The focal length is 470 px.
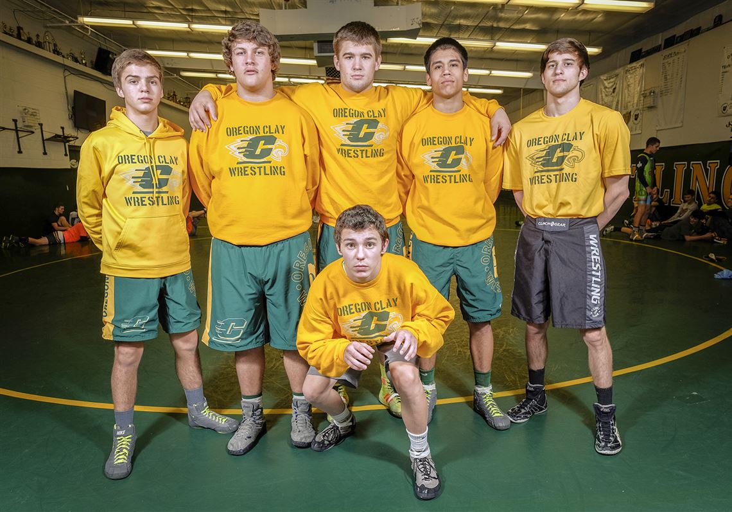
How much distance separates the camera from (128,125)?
2547 millimetres

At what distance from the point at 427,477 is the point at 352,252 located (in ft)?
3.80

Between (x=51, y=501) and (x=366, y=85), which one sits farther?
(x=366, y=85)

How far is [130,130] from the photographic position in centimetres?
255

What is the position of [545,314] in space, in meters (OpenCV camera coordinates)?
(1.09, 0.36, 2.86)

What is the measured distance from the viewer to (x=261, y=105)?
264 centimetres

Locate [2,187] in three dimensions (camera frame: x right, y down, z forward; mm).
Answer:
(-8273, -1551, 10672)

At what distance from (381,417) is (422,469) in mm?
768

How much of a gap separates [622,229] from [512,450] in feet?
35.5

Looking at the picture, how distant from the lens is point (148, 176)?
2559mm

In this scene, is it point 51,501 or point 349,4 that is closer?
point 51,501

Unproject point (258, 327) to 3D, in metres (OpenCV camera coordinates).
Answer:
(-0.63, 0.42, 2.74)

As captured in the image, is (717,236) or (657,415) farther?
(717,236)

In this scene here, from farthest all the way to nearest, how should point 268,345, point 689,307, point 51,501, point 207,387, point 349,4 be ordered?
point 349,4
point 689,307
point 268,345
point 207,387
point 51,501

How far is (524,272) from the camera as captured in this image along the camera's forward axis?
2.84 meters

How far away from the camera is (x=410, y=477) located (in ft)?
7.91

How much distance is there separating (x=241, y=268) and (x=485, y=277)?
1475 mm

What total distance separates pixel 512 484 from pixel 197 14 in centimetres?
1382

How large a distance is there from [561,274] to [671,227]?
32.0 feet

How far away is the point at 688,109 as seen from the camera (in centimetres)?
1286

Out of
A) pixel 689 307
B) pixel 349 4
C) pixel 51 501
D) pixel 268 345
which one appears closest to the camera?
pixel 51 501

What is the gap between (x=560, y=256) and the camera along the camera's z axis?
2.68 meters

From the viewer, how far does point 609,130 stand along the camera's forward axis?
2.55 meters
